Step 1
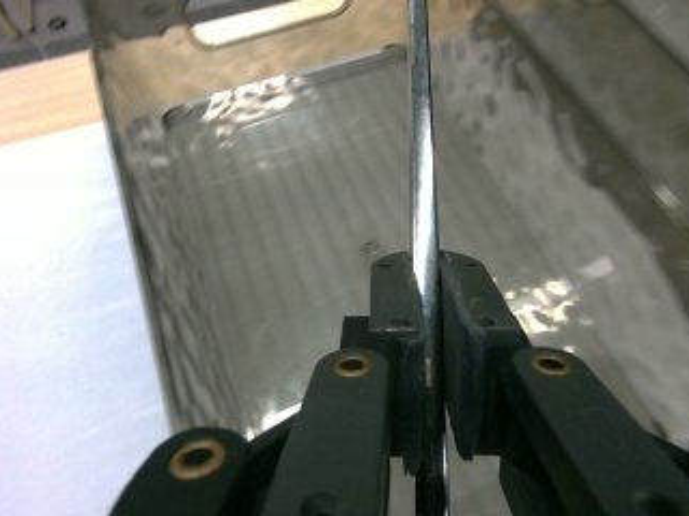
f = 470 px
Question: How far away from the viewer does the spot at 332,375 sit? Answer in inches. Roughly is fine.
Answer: 3 inches

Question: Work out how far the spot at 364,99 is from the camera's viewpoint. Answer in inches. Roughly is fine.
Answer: 10 inches

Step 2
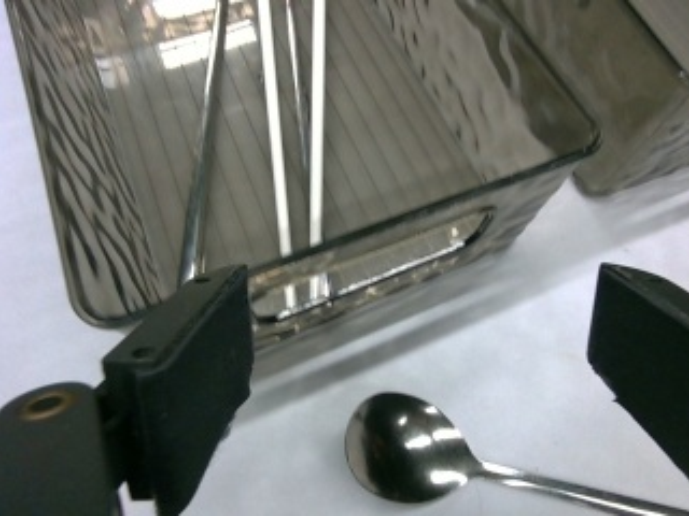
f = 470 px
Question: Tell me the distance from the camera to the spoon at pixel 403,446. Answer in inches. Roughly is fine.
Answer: 6 inches

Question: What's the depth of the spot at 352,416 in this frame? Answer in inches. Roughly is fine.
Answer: 6 inches

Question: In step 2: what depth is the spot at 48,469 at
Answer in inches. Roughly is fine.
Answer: 2 inches

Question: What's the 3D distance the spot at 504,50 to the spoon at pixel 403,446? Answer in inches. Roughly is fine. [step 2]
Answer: 6 inches

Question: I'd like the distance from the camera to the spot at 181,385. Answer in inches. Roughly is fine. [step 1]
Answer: 5 inches

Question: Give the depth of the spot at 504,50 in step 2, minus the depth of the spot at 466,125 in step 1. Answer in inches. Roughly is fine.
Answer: -3 inches

